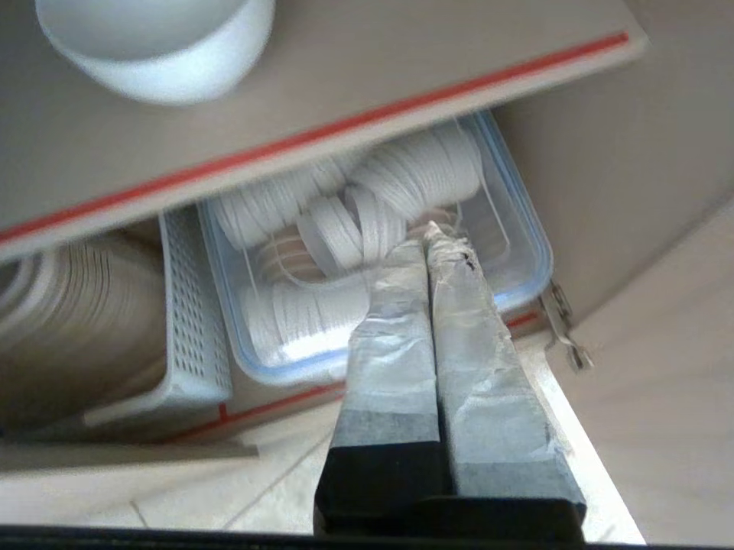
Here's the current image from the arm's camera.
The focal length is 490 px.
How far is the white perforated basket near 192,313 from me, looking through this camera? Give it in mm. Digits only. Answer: 562
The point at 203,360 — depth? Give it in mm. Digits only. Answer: 575
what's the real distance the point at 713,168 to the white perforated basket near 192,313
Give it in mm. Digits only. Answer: 500
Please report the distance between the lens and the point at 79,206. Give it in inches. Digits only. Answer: 11
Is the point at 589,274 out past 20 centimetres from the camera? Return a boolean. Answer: true
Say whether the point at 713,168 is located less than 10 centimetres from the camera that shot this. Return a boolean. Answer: false
